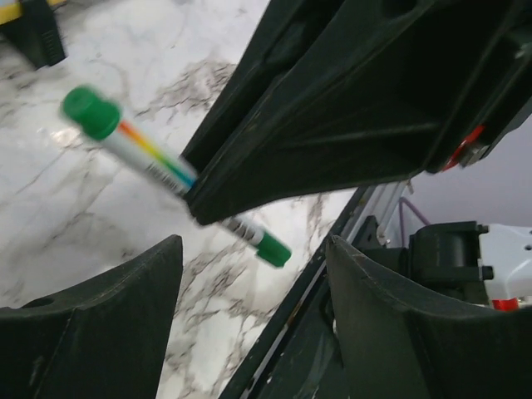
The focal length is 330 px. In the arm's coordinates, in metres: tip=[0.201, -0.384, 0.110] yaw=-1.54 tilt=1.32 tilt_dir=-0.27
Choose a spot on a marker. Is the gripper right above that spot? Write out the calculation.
Marker: pixel (100, 120)
Spot straight below the gripper: (254, 244)
Gap right in the picture ≈ -0.086 m
Gap up in the picture ≈ 0.011 m
Picture right, in the arm's axes = (cos(yaw), sin(yaw)) = (cos(-1.54), sin(-1.54)) = (0.031, -1.000)
Picture up, in the arm's axes = (-sin(yaw), cos(yaw)) = (1.000, 0.031)
Move = gap right · picture right + gap up · picture up = -0.086 · (0.031, -1.000) + 0.011 · (1.000, 0.031) = (0.008, 0.086) m
Target = tip + move = (0.201, -0.384) + (0.008, 0.086) = (0.209, -0.298) m
Length of the move = √(0.008² + 0.086²) = 0.086 m
Lined up (within 0.02 m)? 0.086 ≥ 0.02, so no
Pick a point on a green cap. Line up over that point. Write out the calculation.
Green cap: pixel (84, 105)
Spot straight below the gripper: (254, 244)
Gap right in the picture ≈ -0.090 m
Gap up in the picture ≈ 0.012 m
Picture right, in the arm's axes = (cos(yaw), sin(yaw)) = (cos(-1.54), sin(-1.54)) = (0.031, -1.000)
Picture up, in the arm's axes = (-sin(yaw), cos(yaw)) = (1.000, 0.031)
Move = gap right · picture right + gap up · picture up = -0.090 · (0.031, -1.000) + 0.012 · (1.000, 0.031) = (0.009, 0.090) m
Target = tip + move = (0.201, -0.384) + (0.009, 0.090) = (0.210, -0.294) m
Length of the move = √(0.009² + 0.090²) = 0.090 m
Lined up before the move (within 0.02 m)? 0.090 ≥ 0.02, so no
